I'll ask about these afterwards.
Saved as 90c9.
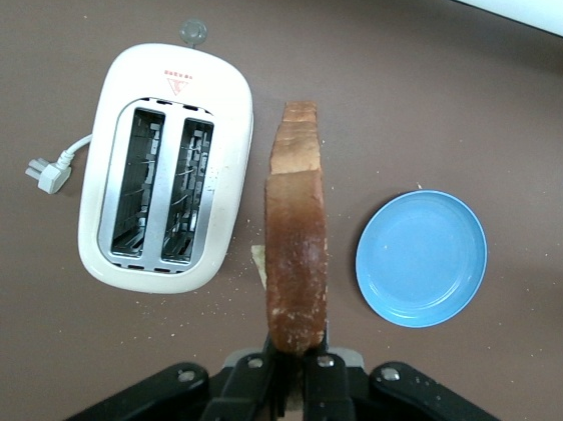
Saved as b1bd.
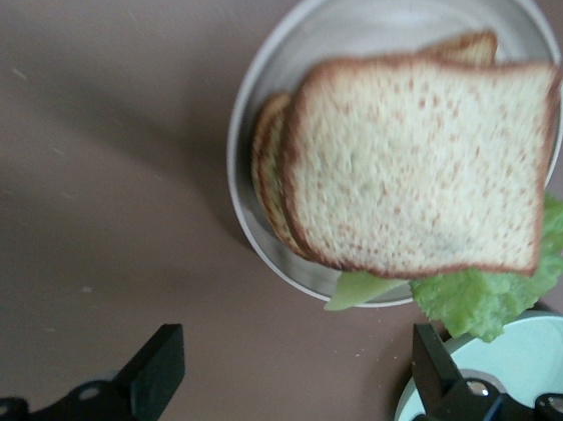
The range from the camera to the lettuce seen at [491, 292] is 18.4 centimetres.
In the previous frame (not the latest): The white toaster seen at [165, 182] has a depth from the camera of 33.8 centimetres.
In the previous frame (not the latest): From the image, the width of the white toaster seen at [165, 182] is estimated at 12.9 centimetres.
